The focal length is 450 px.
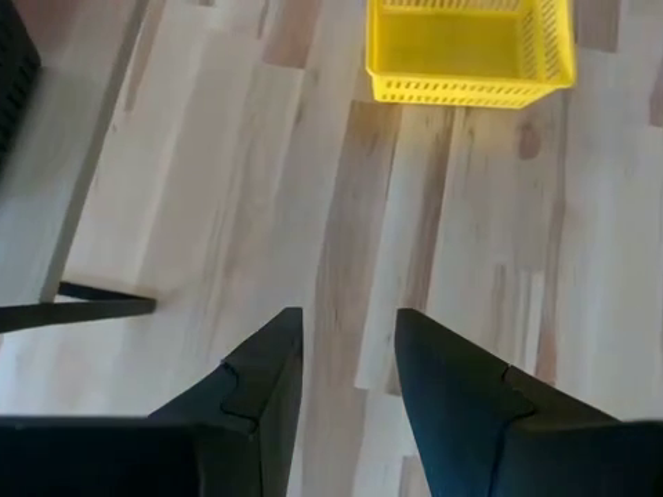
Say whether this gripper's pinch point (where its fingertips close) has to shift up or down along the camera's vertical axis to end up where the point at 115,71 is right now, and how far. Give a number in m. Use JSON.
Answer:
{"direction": "up", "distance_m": 0.109}

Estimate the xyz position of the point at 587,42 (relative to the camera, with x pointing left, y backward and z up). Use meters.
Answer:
(-0.228, -0.404, 0.184)

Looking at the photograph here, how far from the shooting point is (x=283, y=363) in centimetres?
7.4

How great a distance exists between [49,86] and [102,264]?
16.3 centimetres

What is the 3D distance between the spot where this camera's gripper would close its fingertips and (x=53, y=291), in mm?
163

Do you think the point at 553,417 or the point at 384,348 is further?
the point at 384,348

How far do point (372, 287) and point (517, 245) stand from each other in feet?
0.400

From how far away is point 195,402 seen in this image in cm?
6.1

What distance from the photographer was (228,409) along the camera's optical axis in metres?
0.060

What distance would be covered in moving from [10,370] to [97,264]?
0.326 ft

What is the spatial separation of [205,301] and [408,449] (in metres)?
0.187

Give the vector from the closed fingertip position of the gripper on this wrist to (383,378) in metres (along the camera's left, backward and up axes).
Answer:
(-0.032, -0.226, -0.078)

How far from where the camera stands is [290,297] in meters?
0.344

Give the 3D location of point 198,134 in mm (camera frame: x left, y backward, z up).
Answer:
(111, -368, 95)

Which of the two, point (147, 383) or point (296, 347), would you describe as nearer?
point (296, 347)

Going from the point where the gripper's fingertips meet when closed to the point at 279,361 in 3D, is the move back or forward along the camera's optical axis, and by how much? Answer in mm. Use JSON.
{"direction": "back", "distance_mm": 34}

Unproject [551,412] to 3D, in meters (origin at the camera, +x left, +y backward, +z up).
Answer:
(-0.030, -0.060, -0.022)

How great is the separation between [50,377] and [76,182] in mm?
195

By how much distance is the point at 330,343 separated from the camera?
1.111 ft

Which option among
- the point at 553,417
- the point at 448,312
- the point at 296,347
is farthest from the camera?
the point at 448,312

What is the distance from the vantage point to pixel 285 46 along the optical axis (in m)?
0.389

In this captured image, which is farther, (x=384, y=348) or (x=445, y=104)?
(x=445, y=104)

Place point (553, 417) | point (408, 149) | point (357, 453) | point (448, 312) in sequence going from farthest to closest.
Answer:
1. point (408, 149)
2. point (448, 312)
3. point (357, 453)
4. point (553, 417)

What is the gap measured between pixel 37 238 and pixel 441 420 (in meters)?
0.197

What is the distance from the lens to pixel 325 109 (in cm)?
37.8

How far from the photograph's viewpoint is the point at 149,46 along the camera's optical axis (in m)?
0.383

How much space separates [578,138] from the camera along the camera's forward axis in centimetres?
38.3
